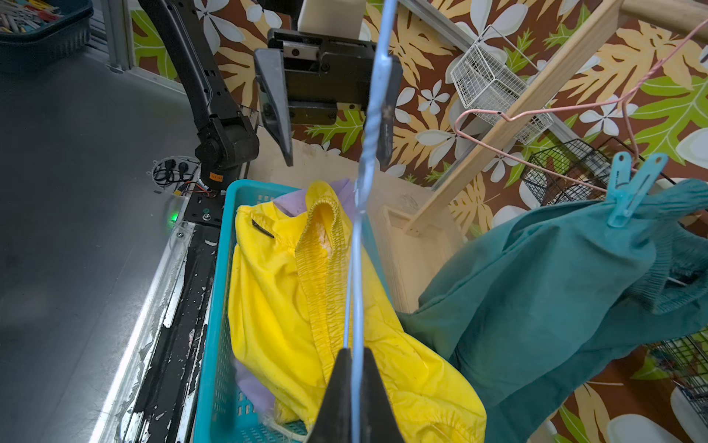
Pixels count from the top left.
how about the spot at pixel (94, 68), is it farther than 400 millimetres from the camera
yes

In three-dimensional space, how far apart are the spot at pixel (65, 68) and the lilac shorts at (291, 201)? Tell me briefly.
Roughly 525 millimetres in a straight line.

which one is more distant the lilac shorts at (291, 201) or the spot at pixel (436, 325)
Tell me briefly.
The lilac shorts at (291, 201).

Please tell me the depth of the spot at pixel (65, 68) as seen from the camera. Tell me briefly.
I'd estimate 490 millimetres.

